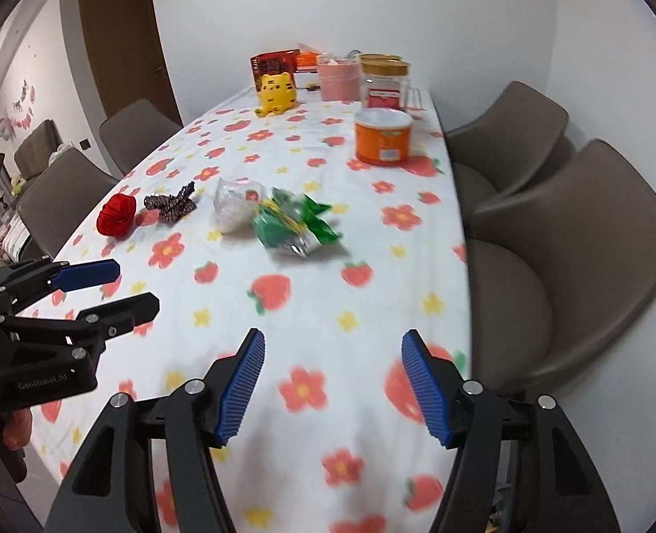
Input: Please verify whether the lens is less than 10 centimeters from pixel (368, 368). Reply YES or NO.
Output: NO
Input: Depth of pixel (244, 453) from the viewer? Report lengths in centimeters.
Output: 18.2 centimeters
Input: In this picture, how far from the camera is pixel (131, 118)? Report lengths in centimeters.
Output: 85.6 centimeters
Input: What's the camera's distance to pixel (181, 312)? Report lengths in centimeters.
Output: 27.7 centimeters
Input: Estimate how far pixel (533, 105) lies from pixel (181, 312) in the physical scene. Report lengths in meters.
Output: 1.038 meters
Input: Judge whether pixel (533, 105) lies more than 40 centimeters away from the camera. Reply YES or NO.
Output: YES
